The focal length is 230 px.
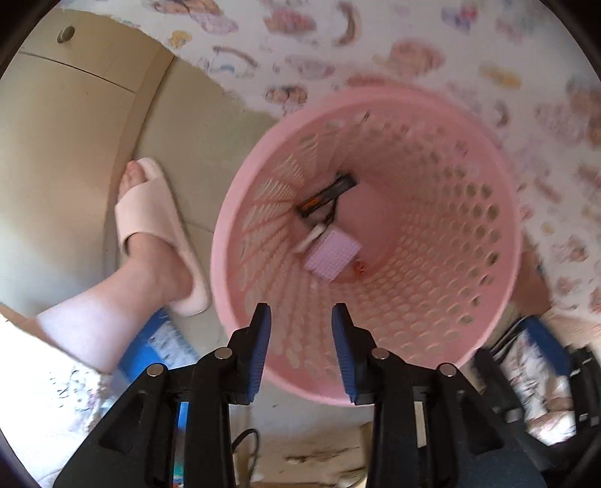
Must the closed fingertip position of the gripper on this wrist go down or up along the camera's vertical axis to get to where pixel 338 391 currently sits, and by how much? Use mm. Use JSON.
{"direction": "down", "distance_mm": 82}

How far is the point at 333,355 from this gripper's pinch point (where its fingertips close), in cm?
10.2

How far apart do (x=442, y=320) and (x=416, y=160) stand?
0.531 ft

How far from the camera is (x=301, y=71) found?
12.1 cm

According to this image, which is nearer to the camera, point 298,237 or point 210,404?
point 210,404

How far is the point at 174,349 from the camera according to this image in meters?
0.353

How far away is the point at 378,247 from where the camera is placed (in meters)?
0.337

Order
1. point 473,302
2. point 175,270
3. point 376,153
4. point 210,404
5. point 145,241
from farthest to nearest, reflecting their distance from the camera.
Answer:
point 175,270
point 145,241
point 376,153
point 473,302
point 210,404

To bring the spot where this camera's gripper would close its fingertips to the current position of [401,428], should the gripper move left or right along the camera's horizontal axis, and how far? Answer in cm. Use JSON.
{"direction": "right", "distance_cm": 2.7}

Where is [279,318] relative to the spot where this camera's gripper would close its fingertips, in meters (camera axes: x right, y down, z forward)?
(-0.018, 0.027, 0.071)

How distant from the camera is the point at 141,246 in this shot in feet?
0.833

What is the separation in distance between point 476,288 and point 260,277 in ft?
0.664

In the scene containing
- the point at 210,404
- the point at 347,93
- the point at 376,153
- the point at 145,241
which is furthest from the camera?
the point at 145,241

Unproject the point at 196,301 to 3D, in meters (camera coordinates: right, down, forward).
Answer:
(-0.171, 0.085, 0.353)

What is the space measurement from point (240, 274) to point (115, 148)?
12.06 inches

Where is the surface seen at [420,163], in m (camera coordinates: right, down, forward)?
(0.120, -0.087, 0.194)

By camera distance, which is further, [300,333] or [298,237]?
[298,237]

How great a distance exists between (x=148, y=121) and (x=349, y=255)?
39.7cm

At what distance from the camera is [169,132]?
29.3cm

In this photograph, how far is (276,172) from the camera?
0.483 feet

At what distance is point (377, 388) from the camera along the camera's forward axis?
66 millimetres

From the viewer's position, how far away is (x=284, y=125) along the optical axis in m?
0.108

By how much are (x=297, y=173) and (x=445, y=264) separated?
7.30 inches

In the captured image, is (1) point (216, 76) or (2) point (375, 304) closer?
(1) point (216, 76)

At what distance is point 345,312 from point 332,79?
0.481 ft

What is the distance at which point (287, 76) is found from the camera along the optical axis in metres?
0.132

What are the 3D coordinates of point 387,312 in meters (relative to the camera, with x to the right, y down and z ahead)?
(0.106, 0.074, 0.255)
